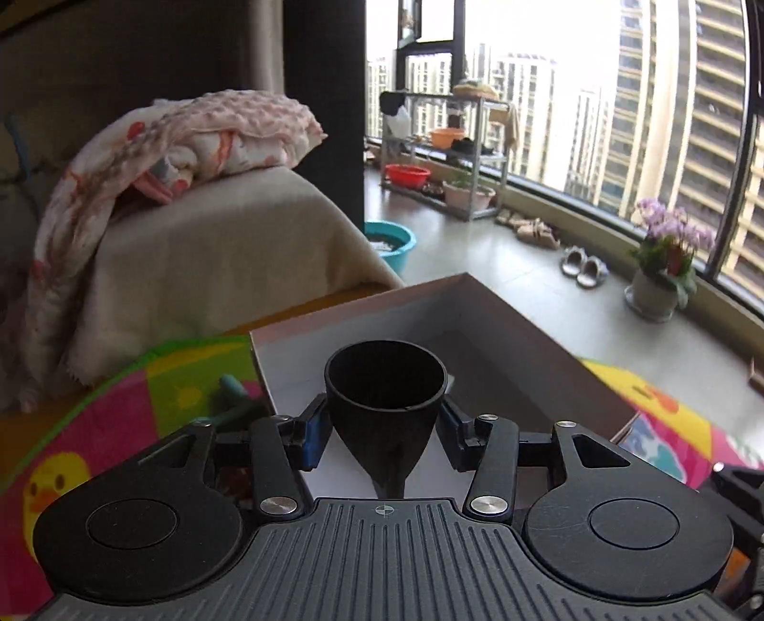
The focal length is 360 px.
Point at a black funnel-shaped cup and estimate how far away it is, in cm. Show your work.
Position in the image: (386, 389)
Opposite edges: (358, 461), (397, 341)
Size in the image = √((397 - 358)² + (461 - 341)²) = 126 px
Actual size ≈ 4.9 cm
Distance = focal length × actual size / size in the image = 360 × 4.9 / 126 = 14.0 cm
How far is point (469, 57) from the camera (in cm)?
201.6
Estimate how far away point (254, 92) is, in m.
0.34
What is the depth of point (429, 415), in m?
0.11
